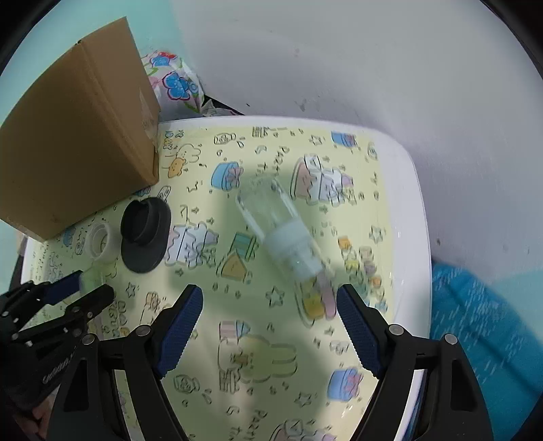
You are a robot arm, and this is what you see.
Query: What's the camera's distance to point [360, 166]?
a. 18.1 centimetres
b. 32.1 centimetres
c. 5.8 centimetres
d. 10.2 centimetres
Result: a. 18.1 centimetres
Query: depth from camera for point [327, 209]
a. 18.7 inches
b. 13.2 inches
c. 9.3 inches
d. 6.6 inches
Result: d. 6.6 inches
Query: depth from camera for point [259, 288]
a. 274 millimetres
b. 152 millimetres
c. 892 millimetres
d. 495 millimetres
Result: b. 152 millimetres
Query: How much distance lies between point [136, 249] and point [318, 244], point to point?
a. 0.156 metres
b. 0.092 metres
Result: a. 0.156 metres
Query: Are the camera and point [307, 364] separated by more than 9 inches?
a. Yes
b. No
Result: b. No
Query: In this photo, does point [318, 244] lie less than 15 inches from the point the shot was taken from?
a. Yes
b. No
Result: a. Yes
